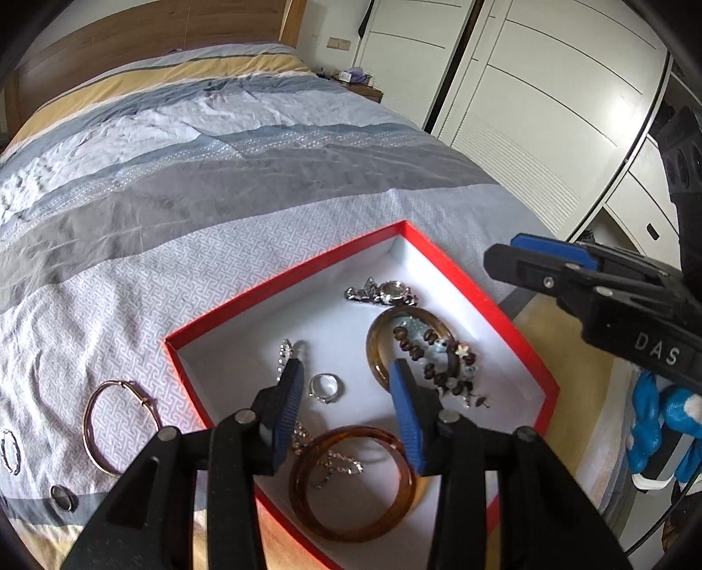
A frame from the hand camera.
which one closer to camera, the point at [517, 361] or the red box at [281, 281]? Tell me briefly. The red box at [281, 281] sits closer.
Is the point at [364, 312] more than 30 centimeters from where the picture was taken? No
Distance between the red box at [281, 281] and the point at [352, 456] please
Tell me briefly. Approximately 11.7 centimeters.
What is the distance between the camera and the point at [283, 429]? Tell me briefly. The point at [283, 429] sits about 7.9 centimeters away.
Please give distance of the point at [367, 227] from the point at [283, 429]. Tell me briefly. Best guess: 21.5 centimeters.
